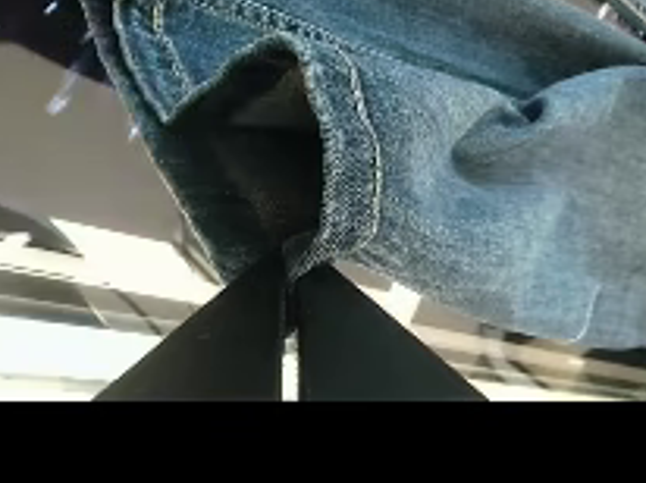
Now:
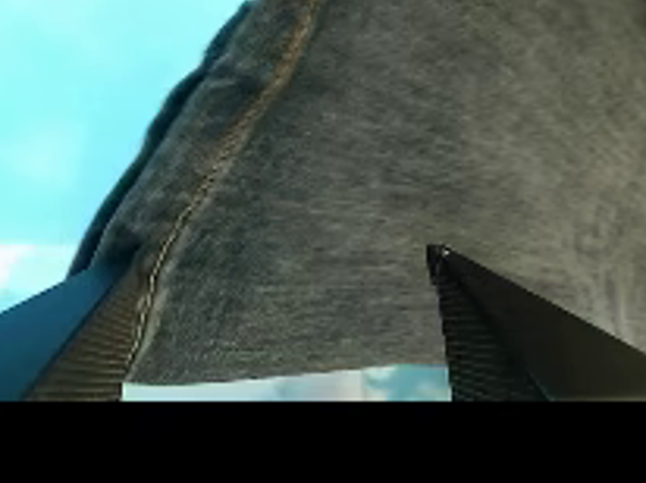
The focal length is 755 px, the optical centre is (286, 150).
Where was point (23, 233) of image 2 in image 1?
out of view
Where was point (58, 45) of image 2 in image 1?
out of view
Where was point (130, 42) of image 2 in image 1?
out of view
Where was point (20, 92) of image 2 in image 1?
out of view
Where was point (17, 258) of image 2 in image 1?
out of view
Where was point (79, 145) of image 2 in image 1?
out of view
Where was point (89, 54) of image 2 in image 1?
out of view
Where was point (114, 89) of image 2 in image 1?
out of view
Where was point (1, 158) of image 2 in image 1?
out of view
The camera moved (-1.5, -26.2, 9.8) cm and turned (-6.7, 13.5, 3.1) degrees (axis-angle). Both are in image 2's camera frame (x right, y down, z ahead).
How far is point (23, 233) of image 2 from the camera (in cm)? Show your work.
Match in image 1: out of view, so can't triangulate
Depth ≈ 17.7 cm
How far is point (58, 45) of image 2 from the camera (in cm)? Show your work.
Match in image 1: out of view, so can't triangulate
Depth ≈ 16.8 cm
